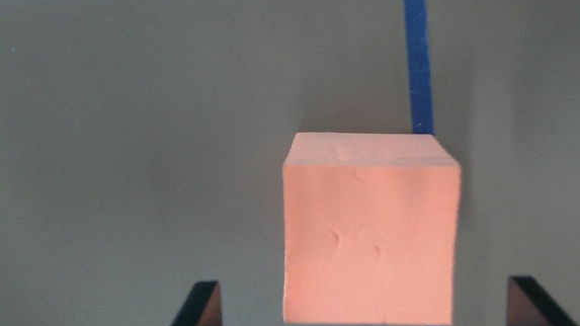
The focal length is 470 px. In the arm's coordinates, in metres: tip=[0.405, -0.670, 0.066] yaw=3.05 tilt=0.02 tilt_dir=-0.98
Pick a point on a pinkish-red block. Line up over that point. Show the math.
Pinkish-red block: at (371, 198)
Going straight down, the gripper lands at: (360, 282)
Error right in the image ≈ 0.004 m
Error up in the image ≈ 0.031 m
Image right, in the arm's axes = (cos(yaw), sin(yaw)) = (cos(3.05), sin(3.05)) = (-0.996, 0.091)
Image up, in the arm's axes = (-sin(yaw), cos(yaw)) = (-0.091, -0.996)
Move = error right × image right + error up × image up = 0.004 × (-0.996, 0.091) + 0.031 × (-0.091, -0.996) = (-0.007, -0.031) m
Target = tip + move = (0.405, -0.670) + (-0.007, -0.031) = (0.398, -0.701) m
Length of the move = √((-0.007)² + (-0.031)²) = 0.032 m
Lined up before moving (within 0.02 m)? 0.032 ≥ 0.02, so no
